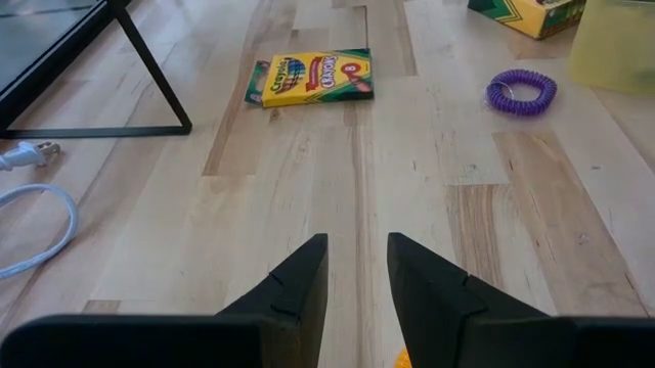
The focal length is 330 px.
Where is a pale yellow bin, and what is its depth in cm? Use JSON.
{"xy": [612, 51], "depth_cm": 23.0}
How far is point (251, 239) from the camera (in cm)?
21.2
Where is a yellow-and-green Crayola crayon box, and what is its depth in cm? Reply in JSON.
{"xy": [312, 77], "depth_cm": 30.0}
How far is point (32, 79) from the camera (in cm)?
35.8
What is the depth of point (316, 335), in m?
0.077
